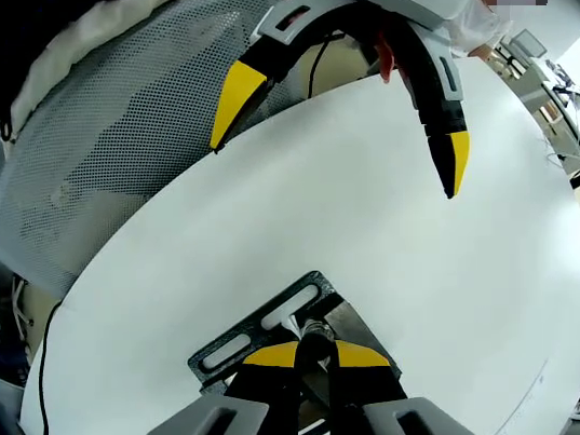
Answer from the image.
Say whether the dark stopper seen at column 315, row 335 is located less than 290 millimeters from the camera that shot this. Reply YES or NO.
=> YES
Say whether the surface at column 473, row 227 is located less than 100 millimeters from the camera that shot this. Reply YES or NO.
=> NO
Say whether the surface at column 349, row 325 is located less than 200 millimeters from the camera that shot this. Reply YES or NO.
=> YES
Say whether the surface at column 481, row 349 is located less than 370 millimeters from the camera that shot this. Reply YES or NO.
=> YES
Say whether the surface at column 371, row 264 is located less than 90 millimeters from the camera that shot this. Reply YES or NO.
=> NO
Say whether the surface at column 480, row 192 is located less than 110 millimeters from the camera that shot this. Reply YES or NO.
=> NO
